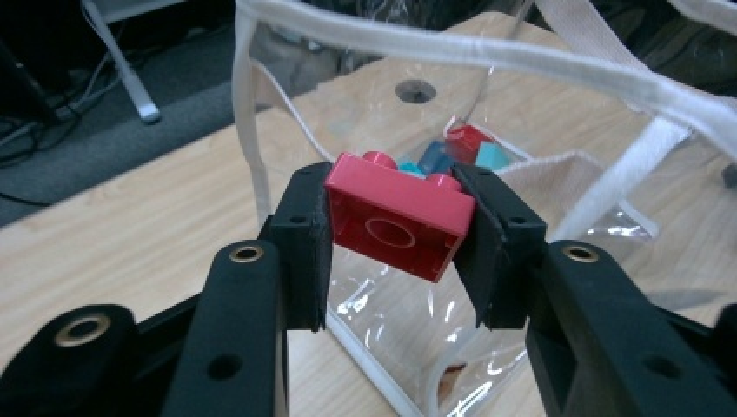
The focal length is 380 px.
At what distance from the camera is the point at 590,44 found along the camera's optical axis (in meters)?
0.259

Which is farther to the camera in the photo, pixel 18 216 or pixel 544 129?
pixel 18 216

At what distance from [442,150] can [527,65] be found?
0.662 feet

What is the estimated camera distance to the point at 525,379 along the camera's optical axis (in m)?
0.239

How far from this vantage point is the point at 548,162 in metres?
0.156

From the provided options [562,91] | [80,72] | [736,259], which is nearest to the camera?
[736,259]

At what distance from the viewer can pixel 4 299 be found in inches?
11.12

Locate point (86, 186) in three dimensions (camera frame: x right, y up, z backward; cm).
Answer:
(-96.6, 7.5, -127.9)

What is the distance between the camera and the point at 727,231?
311mm

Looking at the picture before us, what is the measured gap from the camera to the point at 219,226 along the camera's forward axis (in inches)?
12.73

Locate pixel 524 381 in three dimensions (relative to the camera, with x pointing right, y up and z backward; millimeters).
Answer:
(99, -110, -239)

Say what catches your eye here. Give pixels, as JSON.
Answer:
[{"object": "red brick", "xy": [398, 225]}]

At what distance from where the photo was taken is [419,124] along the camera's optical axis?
40.6 centimetres

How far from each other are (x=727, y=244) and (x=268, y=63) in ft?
1.227

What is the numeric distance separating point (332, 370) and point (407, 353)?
0.050 metres

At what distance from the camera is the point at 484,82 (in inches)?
17.90

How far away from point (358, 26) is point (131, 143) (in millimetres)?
1574

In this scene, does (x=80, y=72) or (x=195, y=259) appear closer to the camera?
(x=195, y=259)
